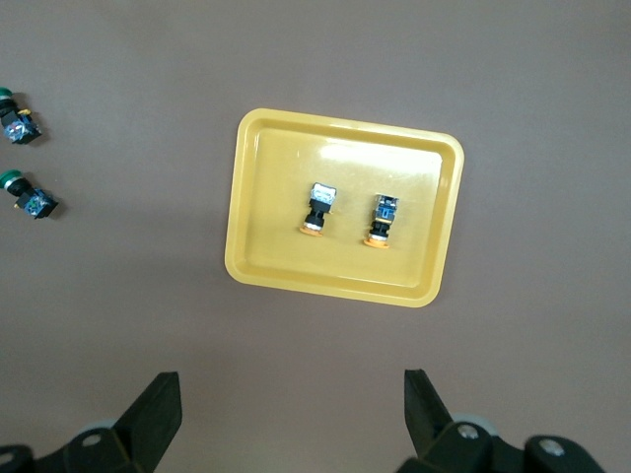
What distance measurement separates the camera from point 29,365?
0.653m

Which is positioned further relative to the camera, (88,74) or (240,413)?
(240,413)

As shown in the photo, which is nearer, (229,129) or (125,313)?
(229,129)

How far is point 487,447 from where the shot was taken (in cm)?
9.8

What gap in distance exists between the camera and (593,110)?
56.0cm

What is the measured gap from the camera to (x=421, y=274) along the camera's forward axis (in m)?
0.605

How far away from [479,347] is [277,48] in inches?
22.24

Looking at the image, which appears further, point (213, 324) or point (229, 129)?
point (213, 324)

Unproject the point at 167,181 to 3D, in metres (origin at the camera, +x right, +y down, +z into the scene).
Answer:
(-0.238, -0.089, 0.600)

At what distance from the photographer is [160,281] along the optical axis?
62.4 centimetres

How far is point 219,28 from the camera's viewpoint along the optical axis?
1.847 feet

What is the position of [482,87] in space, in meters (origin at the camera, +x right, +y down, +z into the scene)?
(0.244, -0.224, 0.561)

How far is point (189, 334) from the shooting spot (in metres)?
0.634

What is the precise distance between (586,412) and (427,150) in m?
0.508

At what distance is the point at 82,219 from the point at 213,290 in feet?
0.792

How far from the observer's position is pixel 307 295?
61.6cm

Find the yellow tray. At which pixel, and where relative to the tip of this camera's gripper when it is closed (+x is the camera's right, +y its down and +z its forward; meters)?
(255, 196), offset (-0.086, -0.125, 0.434)

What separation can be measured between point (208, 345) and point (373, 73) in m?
0.505
